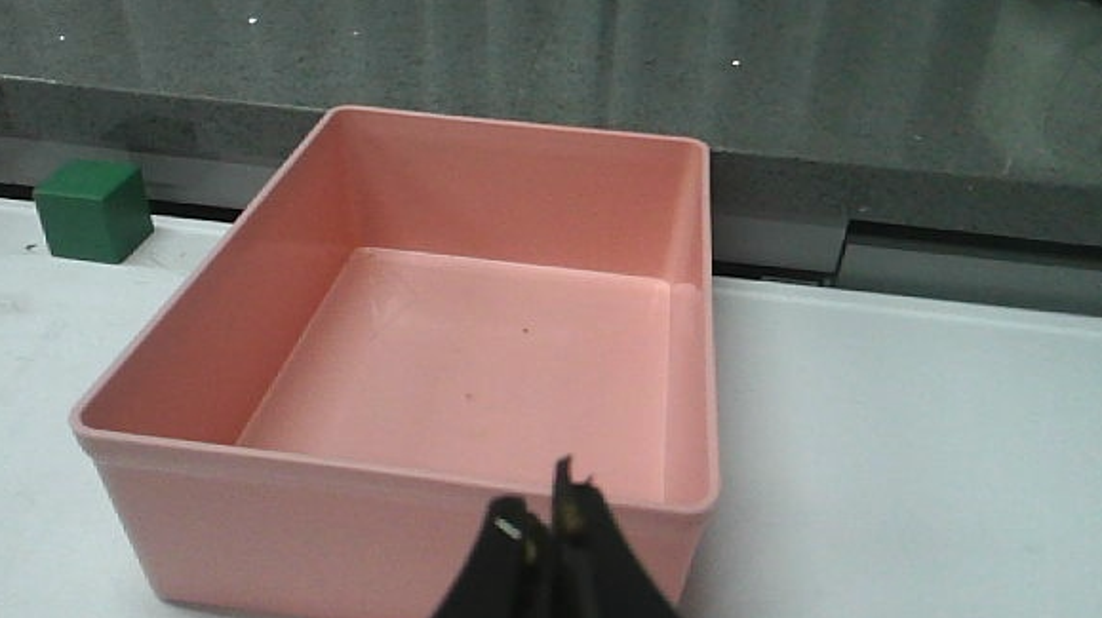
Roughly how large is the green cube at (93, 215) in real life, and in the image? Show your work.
Actual size ≈ 6.5 cm
Opposite edges: (93, 162), (93, 259)
Apparent size = 259 − 162 = 97 px
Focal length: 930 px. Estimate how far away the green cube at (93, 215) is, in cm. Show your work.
Depth = focal length × actual size / apparent size = 930 × 6.5 / 97 = 62.3 cm
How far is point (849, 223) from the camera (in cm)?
62.0
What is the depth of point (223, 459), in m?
0.336
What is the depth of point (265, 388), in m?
0.510
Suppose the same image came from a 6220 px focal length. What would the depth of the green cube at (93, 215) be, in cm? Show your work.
Depth = focal length × actual size / apparent size = 6220 × 6.5 / 97 = 416.8 cm
